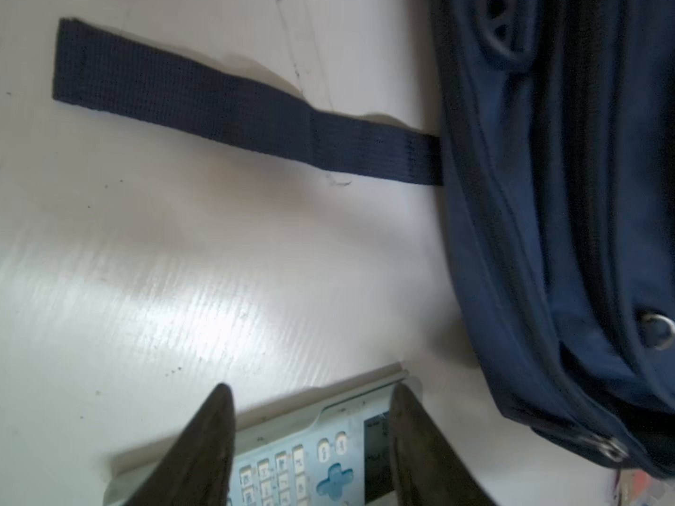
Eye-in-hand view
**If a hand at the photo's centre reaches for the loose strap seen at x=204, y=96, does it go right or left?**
Left.

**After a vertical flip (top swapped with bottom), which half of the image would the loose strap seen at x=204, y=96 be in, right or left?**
Left.

